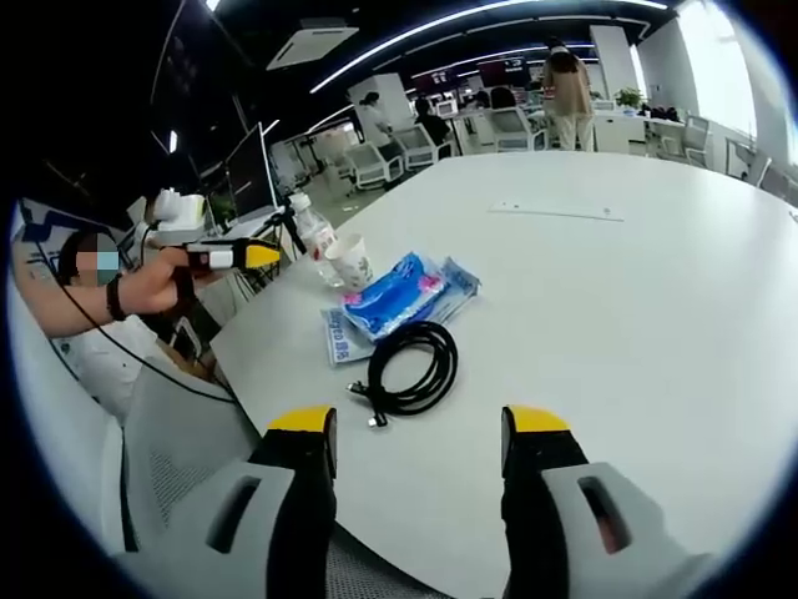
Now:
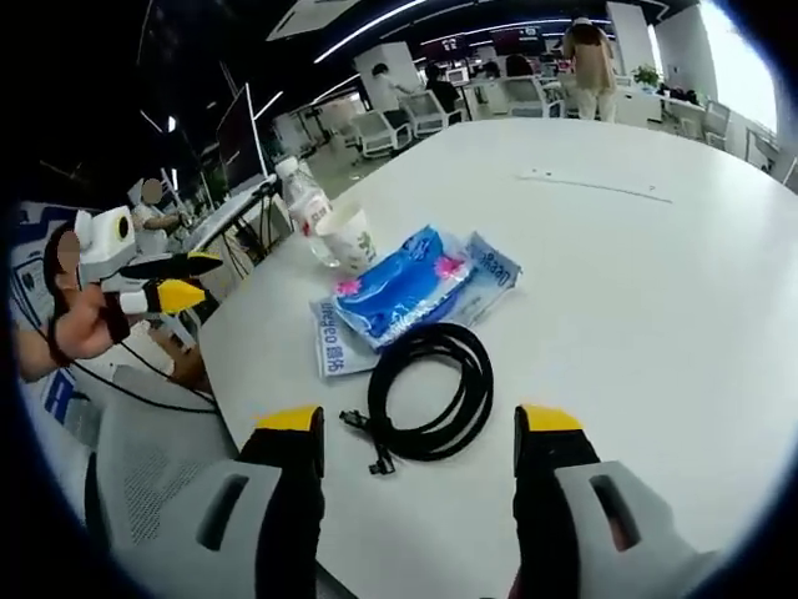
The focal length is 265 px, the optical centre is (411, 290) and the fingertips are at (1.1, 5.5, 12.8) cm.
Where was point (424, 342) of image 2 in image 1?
[408, 335]
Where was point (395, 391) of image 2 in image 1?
[387, 369]
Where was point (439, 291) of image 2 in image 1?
[420, 300]
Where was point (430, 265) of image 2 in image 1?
[414, 282]
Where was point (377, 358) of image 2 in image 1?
[373, 348]
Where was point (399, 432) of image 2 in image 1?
[391, 394]
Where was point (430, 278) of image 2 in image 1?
[414, 291]
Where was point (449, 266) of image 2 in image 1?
[429, 282]
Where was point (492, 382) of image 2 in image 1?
[457, 356]
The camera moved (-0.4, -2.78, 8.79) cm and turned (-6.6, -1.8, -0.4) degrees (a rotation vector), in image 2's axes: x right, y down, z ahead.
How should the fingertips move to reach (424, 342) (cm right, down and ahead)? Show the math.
Same point in image 1: (408, 335)
Lens distortion: small
Corrected for the turn = (408, 335) rotated by (6.6, 1.8, 0.4) degrees = (416, 304)
Parallax in y = 304 - 342 = -38 px
Pixels from centre = 304 - 290 = 14 px
Depth = (focal length * move down - pixels from centre * move ahead) / parallax = (265 * (-2.78) - 14 * 8.79) / (-38) = (-736.7 - 123.06) / (-38) = -859.76 / (-38) = 22.6 cm
Right of the camera = (x - centre x) * depth / focal length = (424 - 411) * 22.6 / 265 = 1.1 cm
Down from the camera = (y - centre y) * depth / focal length = (342 - 290) * 22.6 / 265 = 4.4 cm
From the fingertips = (right, down, depth) - fingertips = (1.1, 4.4, 22.6) - (1.1, 5.5, 12.8) = (0.0, -1.1, 9.8) cm
Between the fingers? no
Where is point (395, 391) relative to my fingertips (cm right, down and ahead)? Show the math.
Same point in image 1: (387, 369)
Lens distortion: small
Corrected for the turn = (387, 369) rotated by (6.6, 1.8, 0.4) degrees = (395, 336)
Parallax in y = 336 - 391 = -55 px
Pixels from centre = 336 - 290 = 46 px
Depth = (focal length * move down - pixels from centre * move ahead) / parallax = (265 * (-2.78) - 46 * 8.79) / (-55) = (-736.7 - 404.34) / (-55) = -1141.04 / (-55) = 20.7 cm
Right of the camera ~ -1.3 cm
Down from the camera ~ 8.3 cm
From the fingertips = (right, down, depth) - fingertips = (-1.3, 8.3, 20.7) - (1.1, 5.5, 12.8) = (-2.4, 2.8, 7.9) cm
Between the fingers? no
